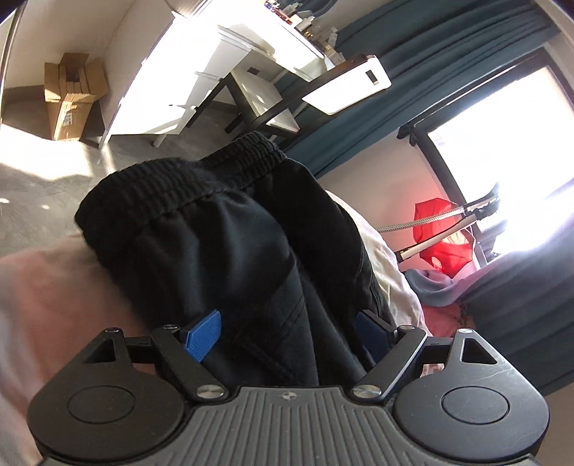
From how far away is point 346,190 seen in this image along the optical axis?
5.873ft

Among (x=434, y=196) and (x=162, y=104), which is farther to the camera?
(x=434, y=196)

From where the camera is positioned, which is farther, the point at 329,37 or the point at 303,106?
the point at 303,106

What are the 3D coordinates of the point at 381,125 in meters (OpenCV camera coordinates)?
(0.579, -0.783, 1.495)

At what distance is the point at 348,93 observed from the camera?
107.0 cm

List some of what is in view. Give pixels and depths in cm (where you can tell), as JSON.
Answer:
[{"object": "chair", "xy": [258, 97], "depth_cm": 118.0}, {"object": "black garment", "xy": [222, 237]}, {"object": "cardboard box", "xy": [72, 97]}, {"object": "pale bed cover", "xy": [47, 294]}, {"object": "white desk", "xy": [201, 72], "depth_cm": 81.2}]

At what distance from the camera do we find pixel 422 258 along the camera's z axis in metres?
1.31

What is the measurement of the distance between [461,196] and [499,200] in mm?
730

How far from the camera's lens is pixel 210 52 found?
28.92 inches

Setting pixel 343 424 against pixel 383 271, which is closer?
pixel 343 424

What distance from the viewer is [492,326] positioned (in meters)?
1.39

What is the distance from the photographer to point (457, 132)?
144.1 centimetres

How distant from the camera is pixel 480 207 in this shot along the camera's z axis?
0.96 meters

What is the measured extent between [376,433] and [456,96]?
6.594ft

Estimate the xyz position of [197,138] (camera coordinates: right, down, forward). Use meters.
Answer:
(-0.526, -0.631, 1.372)

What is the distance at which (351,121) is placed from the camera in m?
1.54

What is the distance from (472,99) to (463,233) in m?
1.01

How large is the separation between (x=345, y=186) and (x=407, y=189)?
0.43 m
